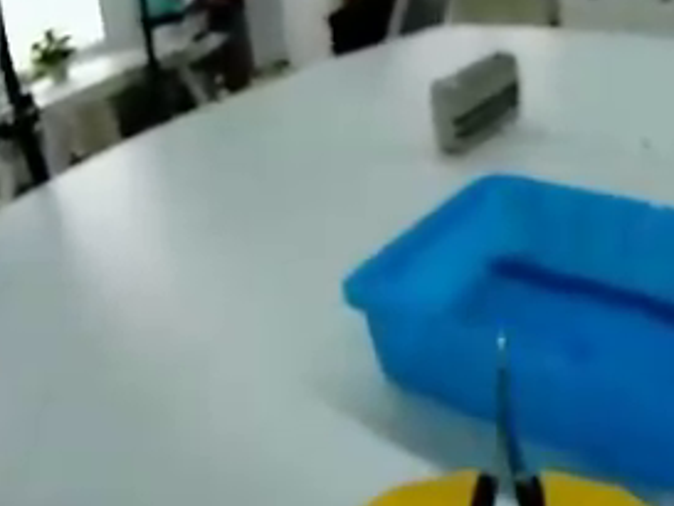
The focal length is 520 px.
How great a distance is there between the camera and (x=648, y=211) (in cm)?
21.6

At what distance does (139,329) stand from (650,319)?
11.80 inches

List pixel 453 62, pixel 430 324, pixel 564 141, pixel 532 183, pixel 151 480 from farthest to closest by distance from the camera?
1. pixel 453 62
2. pixel 564 141
3. pixel 532 183
4. pixel 151 480
5. pixel 430 324

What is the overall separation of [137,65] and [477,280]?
2116mm

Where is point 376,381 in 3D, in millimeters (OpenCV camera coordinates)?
(17, 60, 243)

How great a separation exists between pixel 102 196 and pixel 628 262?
545mm

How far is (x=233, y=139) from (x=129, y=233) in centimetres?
21.8

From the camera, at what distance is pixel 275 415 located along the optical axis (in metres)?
0.24

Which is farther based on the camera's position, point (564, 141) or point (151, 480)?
point (564, 141)

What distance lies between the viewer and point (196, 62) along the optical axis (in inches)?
89.18

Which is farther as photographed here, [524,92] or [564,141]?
[524,92]

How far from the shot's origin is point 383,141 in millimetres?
514

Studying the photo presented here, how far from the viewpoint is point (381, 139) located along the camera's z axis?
0.52 m

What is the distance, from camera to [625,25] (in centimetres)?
214.7

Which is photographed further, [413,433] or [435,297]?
[435,297]

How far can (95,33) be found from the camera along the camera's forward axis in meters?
4.07

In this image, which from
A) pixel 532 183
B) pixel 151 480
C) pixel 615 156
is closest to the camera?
pixel 151 480

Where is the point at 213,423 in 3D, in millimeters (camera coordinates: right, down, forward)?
(-64, 81, 243)

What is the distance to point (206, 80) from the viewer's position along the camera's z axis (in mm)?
2346

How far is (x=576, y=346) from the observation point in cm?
22.2

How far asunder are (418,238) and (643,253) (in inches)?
4.40

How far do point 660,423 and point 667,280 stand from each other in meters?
0.11

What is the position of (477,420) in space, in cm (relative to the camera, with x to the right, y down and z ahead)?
(5.5, 7.1, 20.6)
